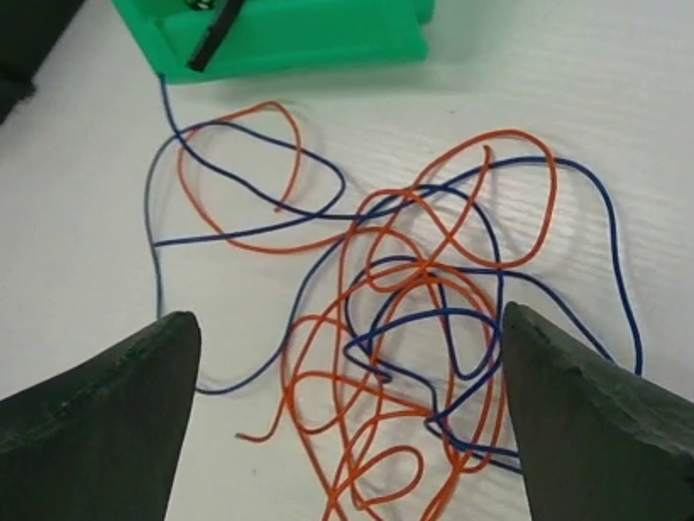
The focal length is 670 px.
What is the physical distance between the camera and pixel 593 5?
0.728ft

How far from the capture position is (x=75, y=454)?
9.0 centimetres

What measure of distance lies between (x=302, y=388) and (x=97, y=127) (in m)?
0.177

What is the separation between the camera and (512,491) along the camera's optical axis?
8.75 inches

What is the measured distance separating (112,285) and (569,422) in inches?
10.61

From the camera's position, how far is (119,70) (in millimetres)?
337

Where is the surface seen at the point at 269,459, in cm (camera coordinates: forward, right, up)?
(27.2, -3.1, -8.0)

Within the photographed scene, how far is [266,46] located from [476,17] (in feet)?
0.258

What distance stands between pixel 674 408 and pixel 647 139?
14.6 centimetres

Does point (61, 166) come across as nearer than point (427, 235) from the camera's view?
No

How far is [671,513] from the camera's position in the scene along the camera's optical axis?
6.5 cm

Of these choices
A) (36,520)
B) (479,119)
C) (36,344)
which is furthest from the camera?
(36,344)

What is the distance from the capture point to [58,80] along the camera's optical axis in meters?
0.359

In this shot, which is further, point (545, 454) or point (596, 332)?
point (596, 332)

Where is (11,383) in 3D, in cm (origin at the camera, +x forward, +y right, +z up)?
(35.6, -17.5, -6.4)

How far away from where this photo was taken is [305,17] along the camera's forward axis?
0.230 m

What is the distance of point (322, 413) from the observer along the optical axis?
26.2 centimetres

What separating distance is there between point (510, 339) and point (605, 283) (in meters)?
0.085

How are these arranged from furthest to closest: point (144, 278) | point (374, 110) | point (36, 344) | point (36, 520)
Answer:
point (36, 344) > point (144, 278) > point (374, 110) > point (36, 520)

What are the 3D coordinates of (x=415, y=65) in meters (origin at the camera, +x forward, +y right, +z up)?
(0.254, 0.026, 0.075)

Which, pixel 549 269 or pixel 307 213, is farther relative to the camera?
pixel 307 213

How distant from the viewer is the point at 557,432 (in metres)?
0.105

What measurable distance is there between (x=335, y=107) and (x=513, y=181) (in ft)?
0.268
